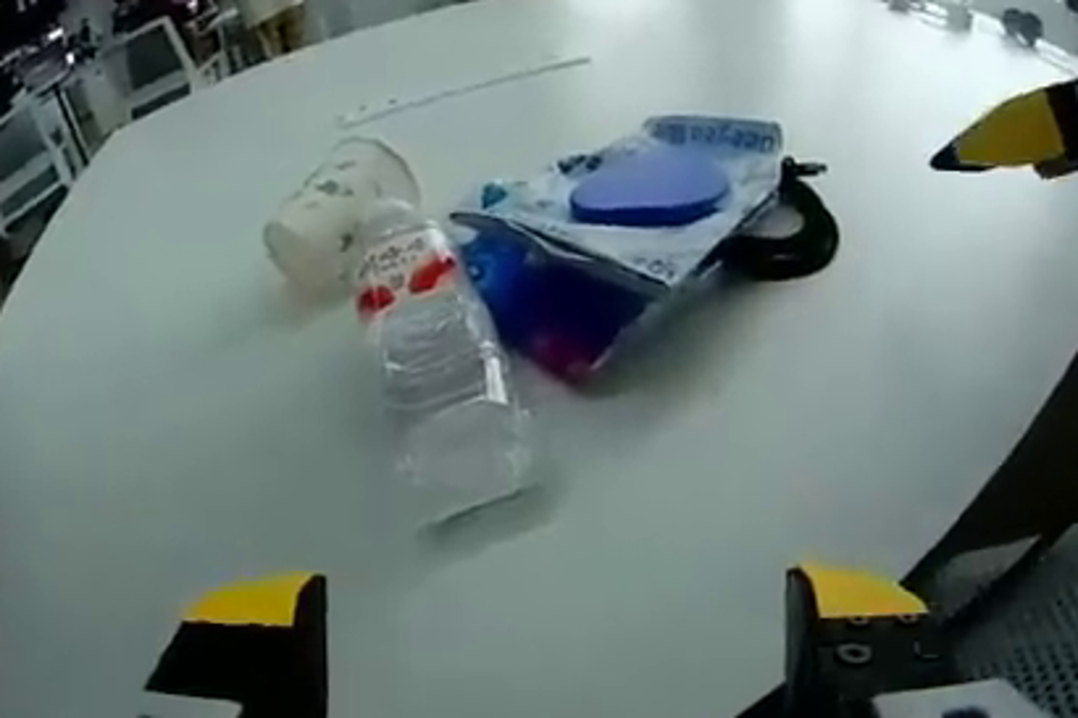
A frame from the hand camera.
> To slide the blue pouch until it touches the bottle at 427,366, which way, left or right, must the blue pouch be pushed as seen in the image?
left
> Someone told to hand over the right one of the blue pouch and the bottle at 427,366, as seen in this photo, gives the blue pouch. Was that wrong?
no
